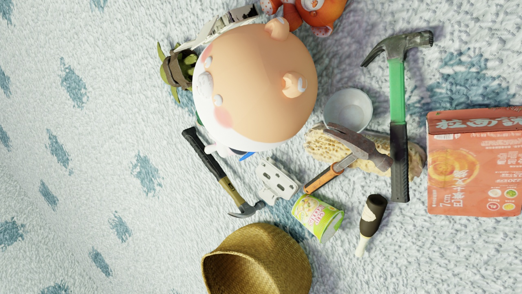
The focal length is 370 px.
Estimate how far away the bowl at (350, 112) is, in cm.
79.9
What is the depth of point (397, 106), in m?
0.704
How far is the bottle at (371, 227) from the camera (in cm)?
90.3
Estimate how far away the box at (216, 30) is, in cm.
85.0
